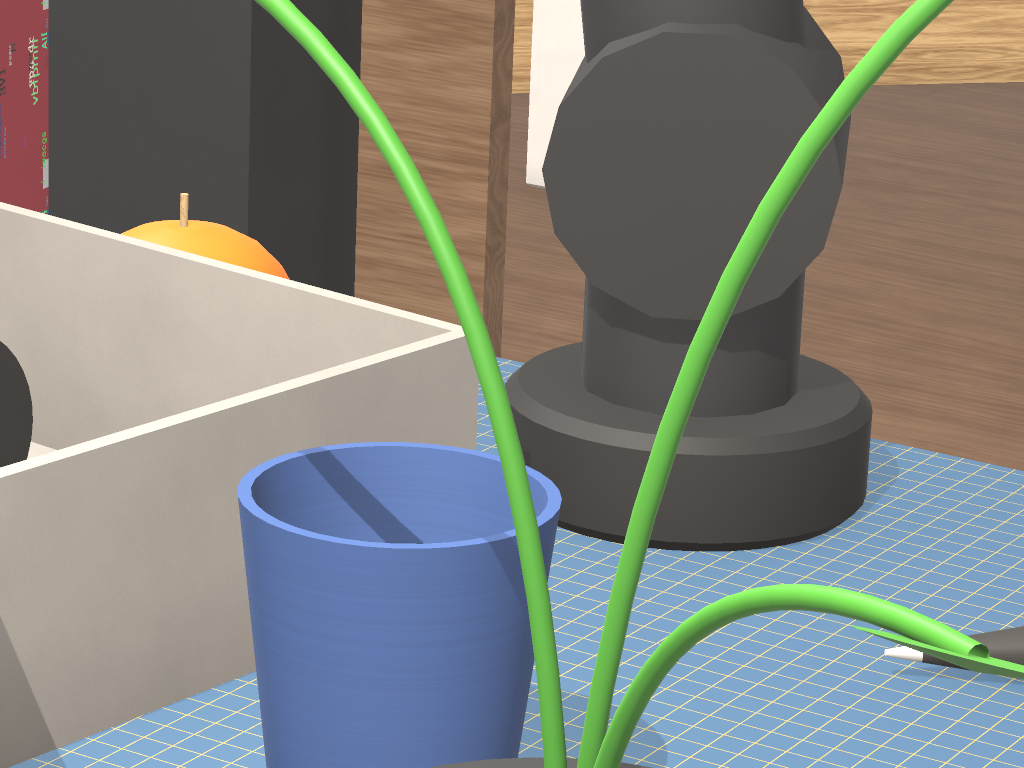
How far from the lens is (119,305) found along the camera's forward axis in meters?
1.023

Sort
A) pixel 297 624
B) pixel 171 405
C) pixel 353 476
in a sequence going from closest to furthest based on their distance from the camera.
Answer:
pixel 297 624 < pixel 353 476 < pixel 171 405

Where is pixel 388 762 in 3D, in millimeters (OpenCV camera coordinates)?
(-27, 82, 742)

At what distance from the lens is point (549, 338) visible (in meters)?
3.474

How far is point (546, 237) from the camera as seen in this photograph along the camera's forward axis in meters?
3.857

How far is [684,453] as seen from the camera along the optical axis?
38.87 inches

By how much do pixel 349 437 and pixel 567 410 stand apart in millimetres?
119

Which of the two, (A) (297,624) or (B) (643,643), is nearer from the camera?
(A) (297,624)

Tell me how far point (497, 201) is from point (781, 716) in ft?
6.606

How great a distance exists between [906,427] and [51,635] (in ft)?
8.046

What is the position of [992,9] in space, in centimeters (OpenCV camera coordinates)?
(66.4, -51.7, 472.8)

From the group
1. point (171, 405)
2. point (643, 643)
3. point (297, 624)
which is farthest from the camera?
point (171, 405)

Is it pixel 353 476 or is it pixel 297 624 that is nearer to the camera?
pixel 297 624

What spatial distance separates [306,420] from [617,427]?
0.440 ft

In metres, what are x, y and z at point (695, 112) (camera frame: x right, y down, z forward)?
(0.052, -0.077, 0.967)

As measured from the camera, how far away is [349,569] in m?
0.725

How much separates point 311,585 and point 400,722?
1.43 inches

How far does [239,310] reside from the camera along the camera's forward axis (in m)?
0.992

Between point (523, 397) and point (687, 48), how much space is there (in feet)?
0.408

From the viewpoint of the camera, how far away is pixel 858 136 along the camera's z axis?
4.407m

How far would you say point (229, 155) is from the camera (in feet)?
9.367

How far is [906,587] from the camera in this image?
97.8 centimetres
